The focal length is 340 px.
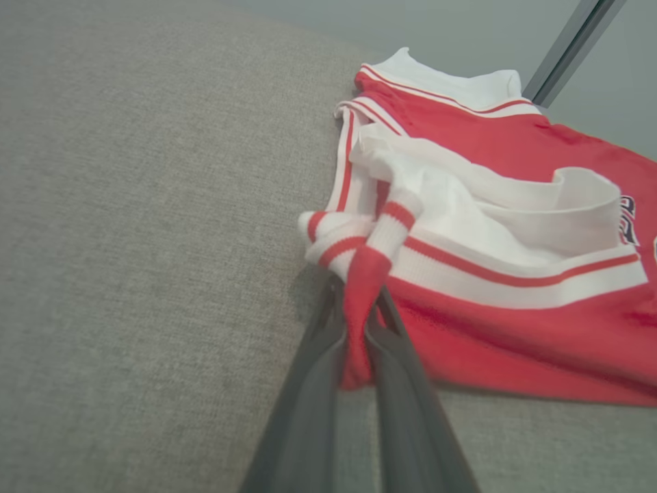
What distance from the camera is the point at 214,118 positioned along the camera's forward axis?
0.618 feet

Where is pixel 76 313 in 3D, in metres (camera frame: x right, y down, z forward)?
(-0.082, 0.022, 0.114)

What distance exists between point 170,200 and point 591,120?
79.9 centimetres

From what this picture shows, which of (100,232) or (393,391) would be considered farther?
(100,232)

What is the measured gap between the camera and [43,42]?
21.2cm

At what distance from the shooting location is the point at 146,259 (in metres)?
0.129

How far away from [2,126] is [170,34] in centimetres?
13.6

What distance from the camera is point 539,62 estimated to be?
0.569m

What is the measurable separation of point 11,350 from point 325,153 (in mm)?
150

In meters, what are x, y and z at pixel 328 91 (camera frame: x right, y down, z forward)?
(0.001, -0.107, 0.235)

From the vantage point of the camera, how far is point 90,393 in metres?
0.101

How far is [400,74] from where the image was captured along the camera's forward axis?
0.258 m

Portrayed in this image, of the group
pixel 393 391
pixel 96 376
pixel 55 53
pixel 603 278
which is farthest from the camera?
pixel 55 53

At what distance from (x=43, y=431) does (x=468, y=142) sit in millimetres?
240

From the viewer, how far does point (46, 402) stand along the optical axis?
0.098 metres

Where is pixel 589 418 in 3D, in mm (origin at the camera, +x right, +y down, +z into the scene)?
(106, 70, 120)

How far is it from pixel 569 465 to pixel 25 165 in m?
0.246

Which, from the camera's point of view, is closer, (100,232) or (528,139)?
(100,232)

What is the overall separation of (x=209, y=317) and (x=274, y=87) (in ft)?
0.534

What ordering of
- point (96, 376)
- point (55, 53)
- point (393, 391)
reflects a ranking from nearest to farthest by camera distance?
point (393, 391)
point (96, 376)
point (55, 53)

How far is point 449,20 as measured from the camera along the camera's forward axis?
1.782 ft

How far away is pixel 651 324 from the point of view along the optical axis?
0.135m

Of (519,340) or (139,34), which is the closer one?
(519,340)
